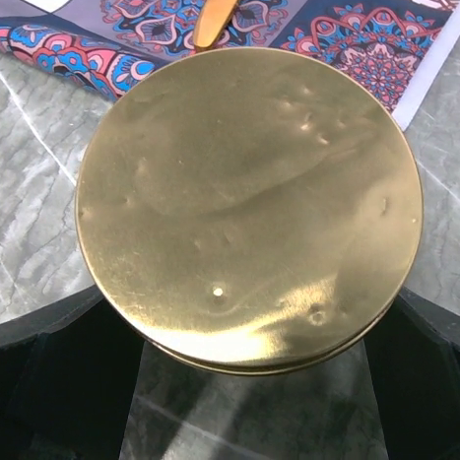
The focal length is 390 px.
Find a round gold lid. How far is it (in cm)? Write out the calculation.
Pixel: (249, 201)
Endpoints: (132, 91), (369, 327)
Apparent span = √((369 − 132)² + (327 − 91)²) = 334 px
Physical span ≈ 8.1 cm
Depth = focal length × physical span / apparent span = 390 × 8.1 / 334 = 9.5 cm
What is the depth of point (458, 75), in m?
0.20
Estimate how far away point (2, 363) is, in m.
0.07
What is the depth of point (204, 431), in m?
0.13
